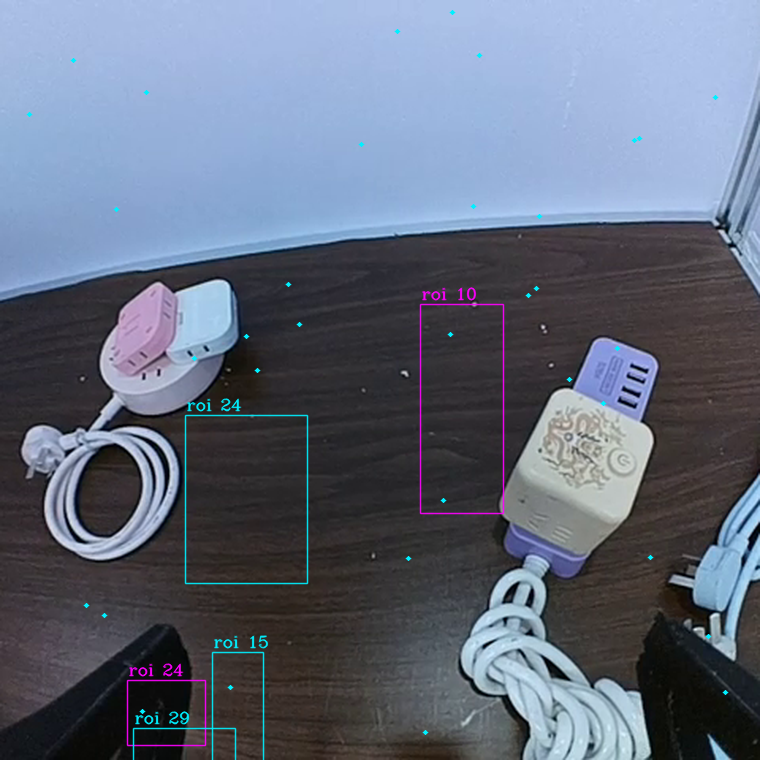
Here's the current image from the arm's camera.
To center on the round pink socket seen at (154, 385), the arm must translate left.
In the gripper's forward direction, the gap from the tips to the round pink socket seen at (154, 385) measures 26.5 cm.
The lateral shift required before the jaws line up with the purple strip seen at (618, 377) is 13.6 cm right.
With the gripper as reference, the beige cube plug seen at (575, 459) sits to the right.
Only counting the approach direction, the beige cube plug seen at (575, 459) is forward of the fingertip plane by 13.6 cm.
